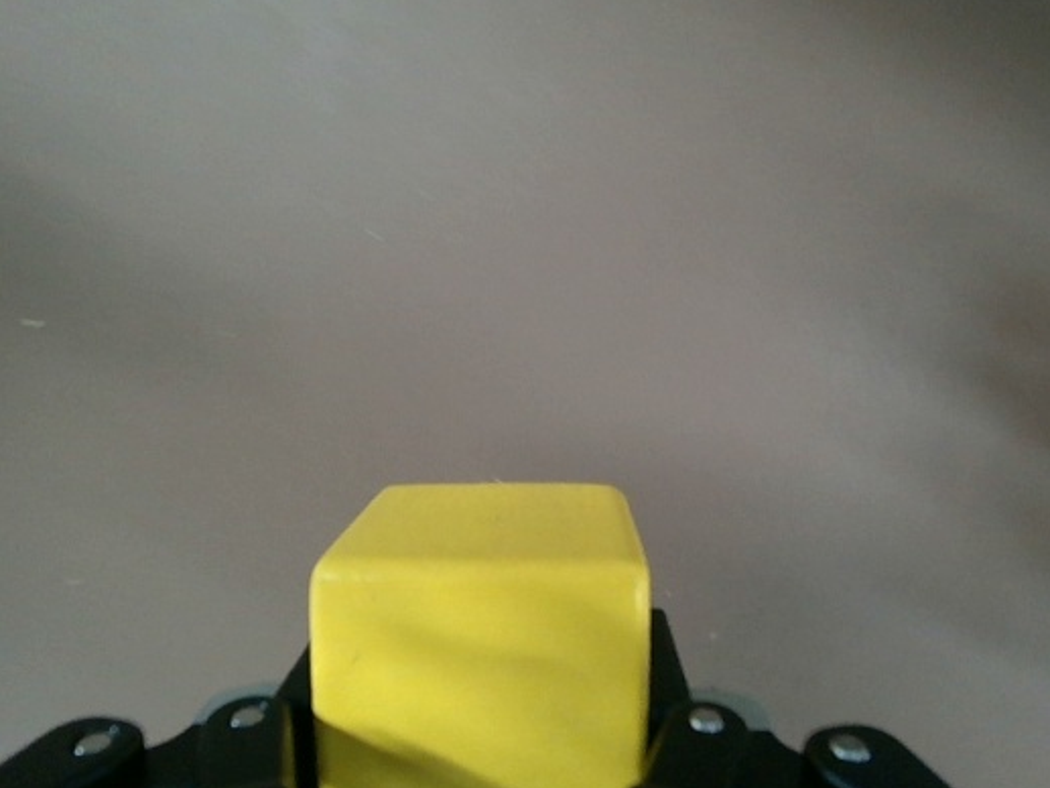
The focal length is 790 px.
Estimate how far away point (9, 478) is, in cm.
43.2
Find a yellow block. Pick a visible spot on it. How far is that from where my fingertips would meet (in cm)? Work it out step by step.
Where the fingertips would meet: pixel (503, 650), depth ≈ 16.4 cm
Yellow block: pixel (480, 614), depth ≈ 11.3 cm
Forward = object depth - fingertip depth = 11.3 - 16.4 = -5.1 cm
Right of the fingertips ≈ 0.0 cm
Down from the fingertips ≈ -2.4 cm
Distance = √(forward² + right² + down²) = √((-5.1)² + 0.0² + (-2.4)²) = 5.6 cm
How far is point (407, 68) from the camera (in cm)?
40.4
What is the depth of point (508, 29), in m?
0.40
